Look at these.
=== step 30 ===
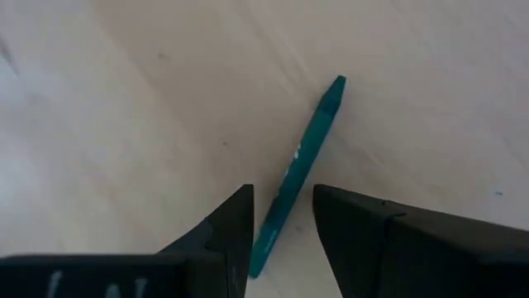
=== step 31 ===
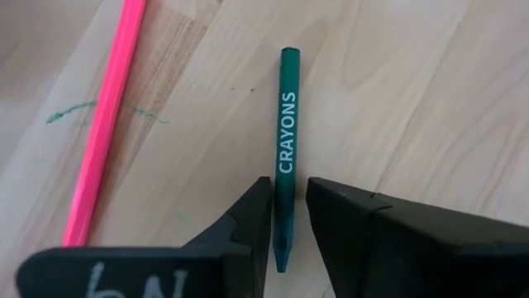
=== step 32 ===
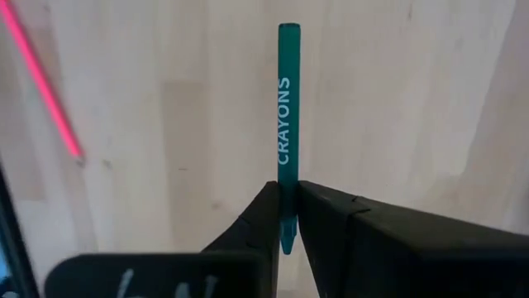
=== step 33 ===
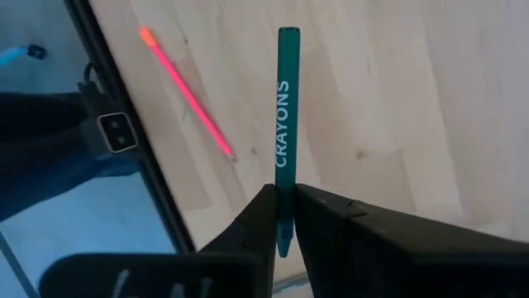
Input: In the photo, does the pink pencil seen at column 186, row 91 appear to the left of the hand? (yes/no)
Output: yes
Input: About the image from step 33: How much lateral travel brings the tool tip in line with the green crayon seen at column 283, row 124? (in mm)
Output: left: 4 mm
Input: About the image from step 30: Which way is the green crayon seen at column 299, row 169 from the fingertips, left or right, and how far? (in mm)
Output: right: 4 mm
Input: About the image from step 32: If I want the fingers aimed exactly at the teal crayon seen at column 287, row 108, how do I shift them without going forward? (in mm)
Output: left: 2 mm; up: 35 mm
